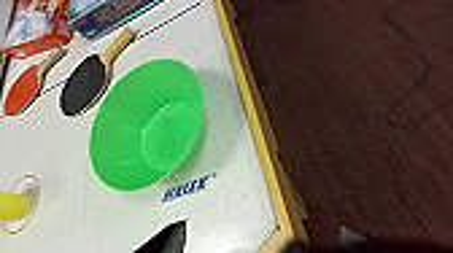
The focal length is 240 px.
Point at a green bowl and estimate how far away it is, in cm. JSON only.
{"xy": [146, 125], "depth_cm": 43.5}
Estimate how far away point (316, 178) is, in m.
0.997
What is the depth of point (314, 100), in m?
1.123
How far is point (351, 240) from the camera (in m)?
0.094
